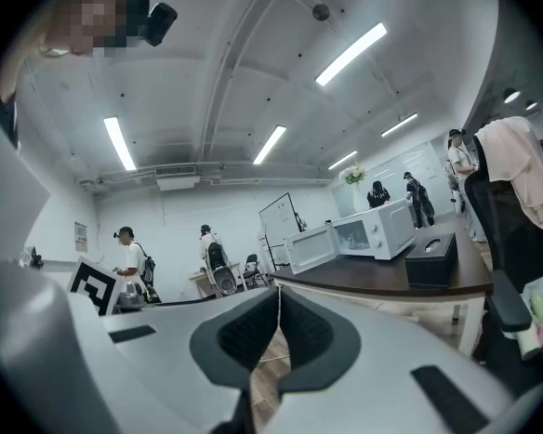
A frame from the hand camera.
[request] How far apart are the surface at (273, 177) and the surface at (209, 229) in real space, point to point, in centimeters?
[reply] 286.0 centimeters
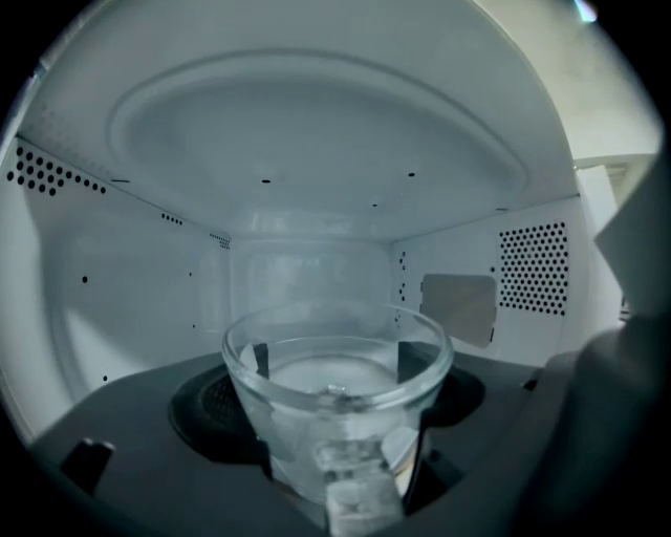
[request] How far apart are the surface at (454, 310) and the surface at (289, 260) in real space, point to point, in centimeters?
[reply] 24.2 centimeters
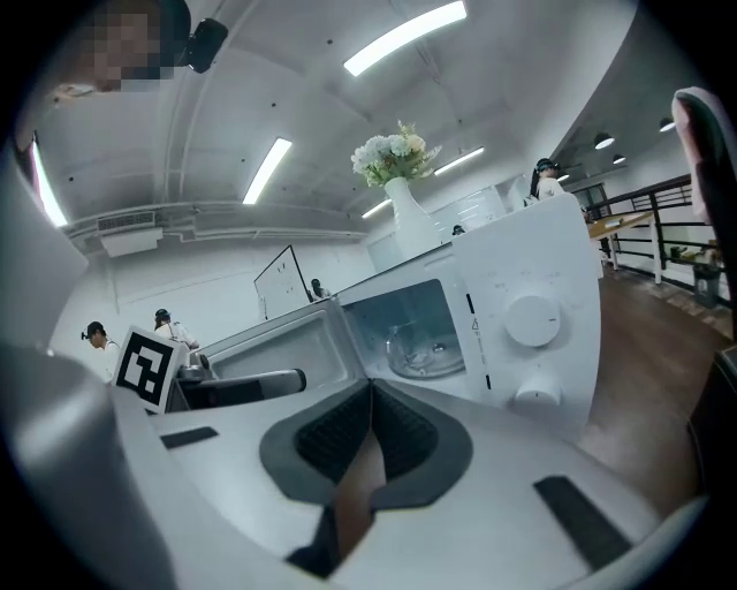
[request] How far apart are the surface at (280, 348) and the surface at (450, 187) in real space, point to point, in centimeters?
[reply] 560.8 centimeters
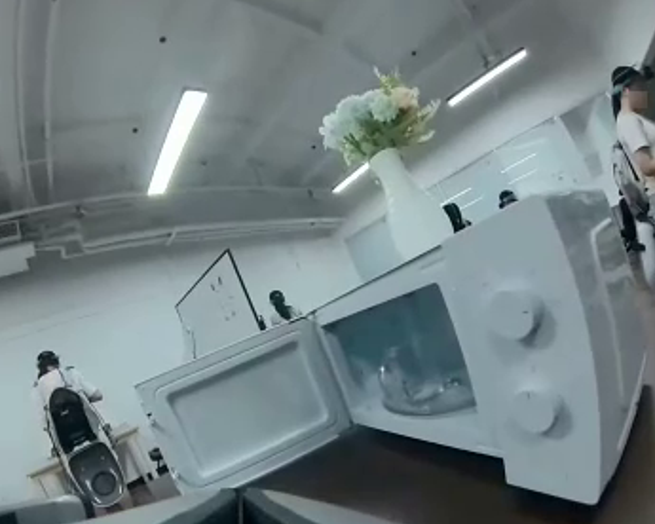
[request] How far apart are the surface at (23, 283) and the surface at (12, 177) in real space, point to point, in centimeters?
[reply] 130.8 centimeters
